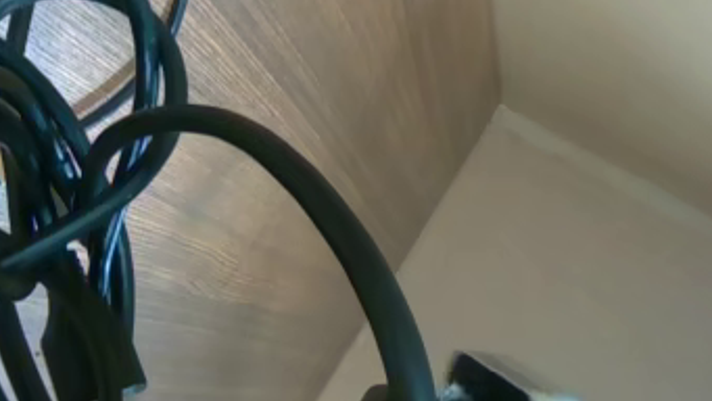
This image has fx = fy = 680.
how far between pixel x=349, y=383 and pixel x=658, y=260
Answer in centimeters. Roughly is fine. 46
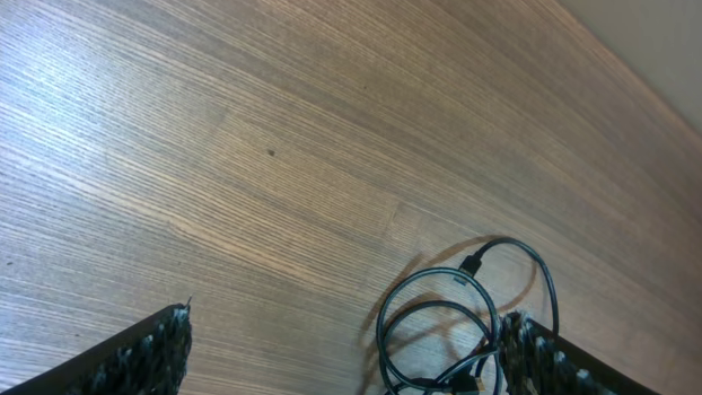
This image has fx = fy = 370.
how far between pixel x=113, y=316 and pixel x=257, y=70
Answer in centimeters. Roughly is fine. 21
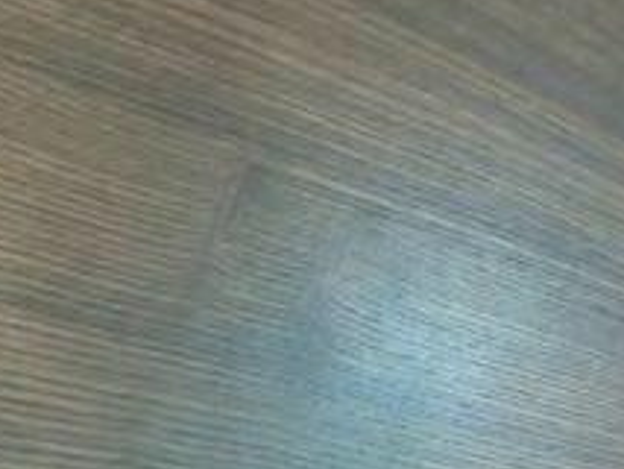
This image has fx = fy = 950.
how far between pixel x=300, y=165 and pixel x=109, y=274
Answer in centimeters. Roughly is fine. 6
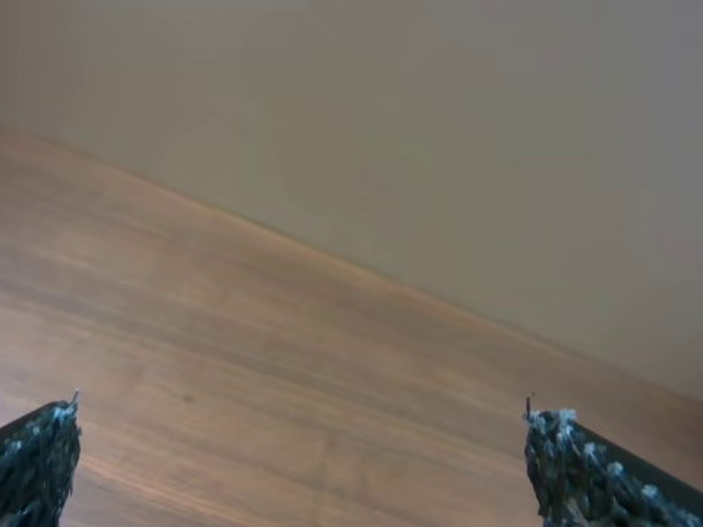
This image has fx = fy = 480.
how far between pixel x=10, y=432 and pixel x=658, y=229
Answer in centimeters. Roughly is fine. 68
